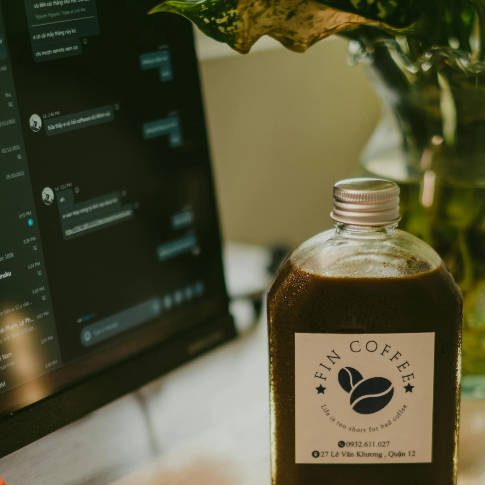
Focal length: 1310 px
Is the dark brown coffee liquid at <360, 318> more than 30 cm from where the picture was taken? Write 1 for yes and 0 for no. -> 1
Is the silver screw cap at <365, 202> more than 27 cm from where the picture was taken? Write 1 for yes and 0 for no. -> 1
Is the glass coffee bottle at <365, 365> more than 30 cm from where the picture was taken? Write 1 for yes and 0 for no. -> 1
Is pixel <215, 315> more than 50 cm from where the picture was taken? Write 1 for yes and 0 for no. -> 1
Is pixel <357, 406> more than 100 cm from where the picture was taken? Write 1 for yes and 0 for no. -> 0
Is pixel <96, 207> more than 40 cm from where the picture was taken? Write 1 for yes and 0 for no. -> 1
